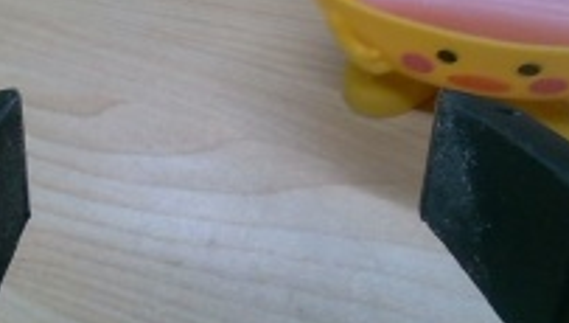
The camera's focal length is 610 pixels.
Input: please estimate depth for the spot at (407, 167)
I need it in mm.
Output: Close to 219mm.
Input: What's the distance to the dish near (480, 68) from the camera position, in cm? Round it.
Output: It's roughly 18cm from the lens.
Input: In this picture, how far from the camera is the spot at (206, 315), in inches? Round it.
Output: Depth: 8in.
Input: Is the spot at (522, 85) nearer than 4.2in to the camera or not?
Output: No.
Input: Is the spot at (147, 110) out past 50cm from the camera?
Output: No.
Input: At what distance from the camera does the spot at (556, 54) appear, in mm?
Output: About 171mm.
